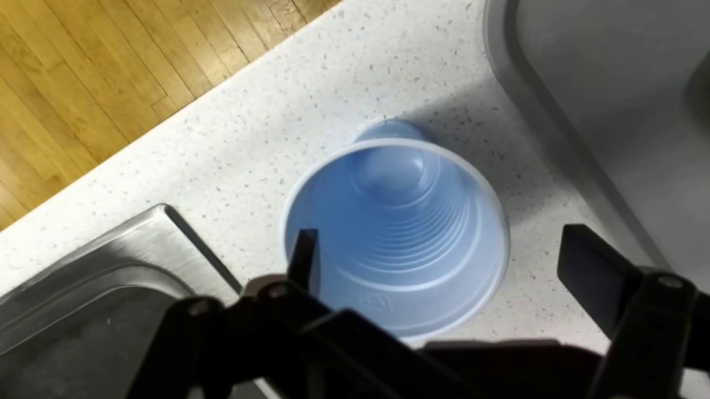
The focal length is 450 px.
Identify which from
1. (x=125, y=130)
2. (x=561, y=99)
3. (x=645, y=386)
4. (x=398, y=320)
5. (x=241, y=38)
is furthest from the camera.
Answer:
(x=125, y=130)

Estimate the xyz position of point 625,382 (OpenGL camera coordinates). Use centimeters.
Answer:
(4.5, -3.1, -7.5)

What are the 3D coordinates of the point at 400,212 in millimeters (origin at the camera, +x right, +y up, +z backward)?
(29, -8, -282)

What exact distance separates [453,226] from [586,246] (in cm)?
9.8

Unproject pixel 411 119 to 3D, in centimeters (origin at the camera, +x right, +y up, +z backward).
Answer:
(3.5, 5.0, -27.8)

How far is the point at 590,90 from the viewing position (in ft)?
0.858

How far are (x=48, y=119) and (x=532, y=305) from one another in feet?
4.426

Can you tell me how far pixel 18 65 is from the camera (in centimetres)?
116.7

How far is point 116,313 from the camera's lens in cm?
36.3

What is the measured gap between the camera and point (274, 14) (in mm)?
1083

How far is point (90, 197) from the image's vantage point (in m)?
0.315

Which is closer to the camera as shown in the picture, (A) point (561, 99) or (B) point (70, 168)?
(A) point (561, 99)

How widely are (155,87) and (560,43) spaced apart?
1136 mm

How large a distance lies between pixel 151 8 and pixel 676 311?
1249mm

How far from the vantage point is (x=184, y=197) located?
310 mm

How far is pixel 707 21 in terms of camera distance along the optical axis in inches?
9.58

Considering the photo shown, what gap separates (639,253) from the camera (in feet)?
0.930

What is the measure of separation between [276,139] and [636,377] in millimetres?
245

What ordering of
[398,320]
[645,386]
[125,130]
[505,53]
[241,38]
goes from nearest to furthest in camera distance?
[645,386] → [398,320] → [505,53] → [241,38] → [125,130]

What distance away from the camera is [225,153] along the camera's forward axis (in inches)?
11.62

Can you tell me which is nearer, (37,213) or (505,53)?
(505,53)

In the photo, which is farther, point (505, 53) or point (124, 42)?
point (124, 42)

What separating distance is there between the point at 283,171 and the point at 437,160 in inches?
3.95
